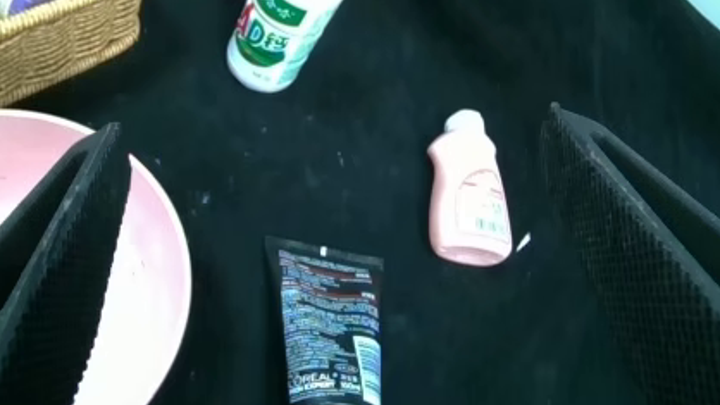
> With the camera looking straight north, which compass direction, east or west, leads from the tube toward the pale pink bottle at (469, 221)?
east
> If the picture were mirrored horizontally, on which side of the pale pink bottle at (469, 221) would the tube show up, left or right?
right
